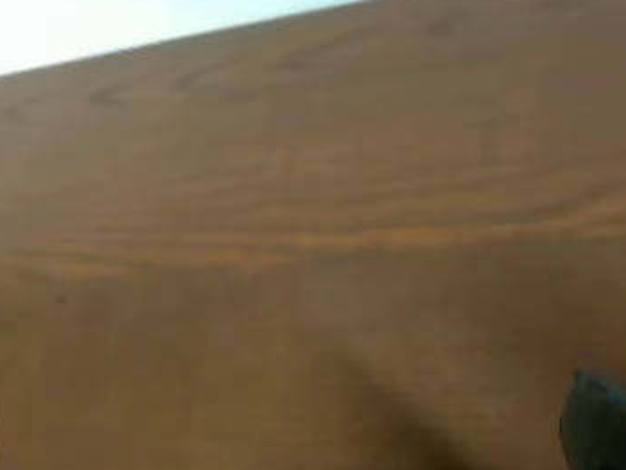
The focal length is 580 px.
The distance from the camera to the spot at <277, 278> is 33.0 cm.
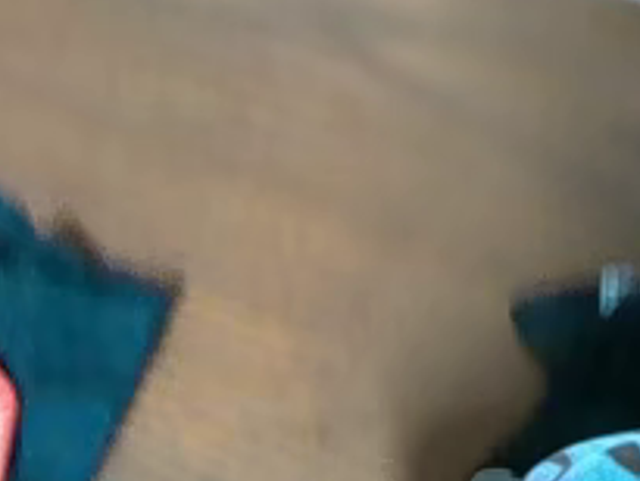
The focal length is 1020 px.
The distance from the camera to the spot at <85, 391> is 49.9 cm.
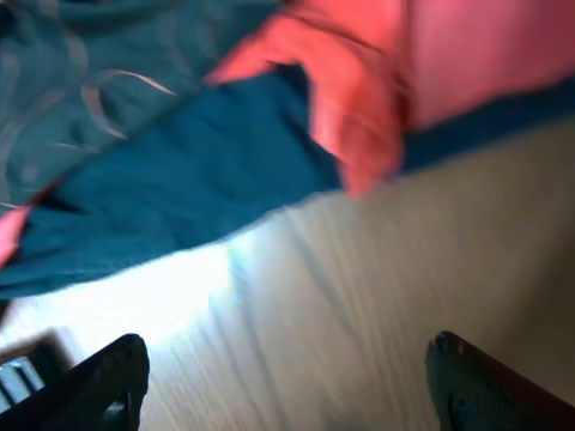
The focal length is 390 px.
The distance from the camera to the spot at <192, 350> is 26.4 cm.
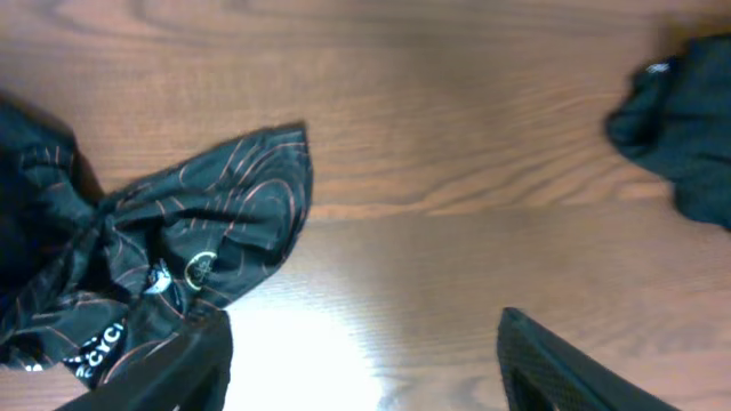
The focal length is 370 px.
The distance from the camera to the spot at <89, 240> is 36.1 cm.
